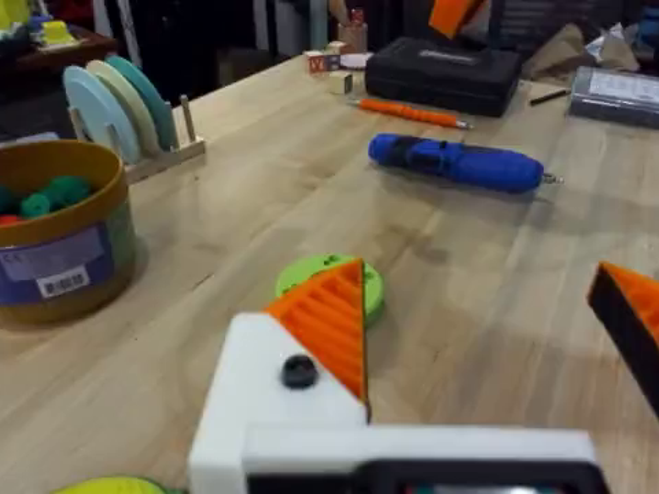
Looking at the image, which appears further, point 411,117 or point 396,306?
point 411,117

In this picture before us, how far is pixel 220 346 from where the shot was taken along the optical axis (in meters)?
0.388

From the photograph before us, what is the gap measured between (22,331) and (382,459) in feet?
1.298

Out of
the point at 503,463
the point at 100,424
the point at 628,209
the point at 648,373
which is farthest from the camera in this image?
the point at 628,209

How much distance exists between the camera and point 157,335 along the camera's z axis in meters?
0.400

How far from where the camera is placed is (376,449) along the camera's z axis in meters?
0.101

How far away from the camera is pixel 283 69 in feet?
3.187

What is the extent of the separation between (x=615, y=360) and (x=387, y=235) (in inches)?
9.15

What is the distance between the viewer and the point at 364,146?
681 mm

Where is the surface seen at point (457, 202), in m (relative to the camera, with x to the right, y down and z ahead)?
(0.145, -0.050, 0.556)

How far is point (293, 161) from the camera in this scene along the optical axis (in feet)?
2.123

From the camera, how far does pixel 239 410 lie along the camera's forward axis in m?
0.121

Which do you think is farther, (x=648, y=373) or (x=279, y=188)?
(x=279, y=188)

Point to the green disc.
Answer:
(305, 272)

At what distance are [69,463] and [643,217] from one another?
568 millimetres

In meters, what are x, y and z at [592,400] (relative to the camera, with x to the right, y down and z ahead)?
(0.184, 0.107, 0.337)

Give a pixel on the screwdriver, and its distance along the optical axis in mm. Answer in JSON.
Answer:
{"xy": [457, 162], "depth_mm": 572}

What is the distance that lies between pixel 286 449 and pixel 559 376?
31.1 cm

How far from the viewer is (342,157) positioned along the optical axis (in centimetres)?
65.7
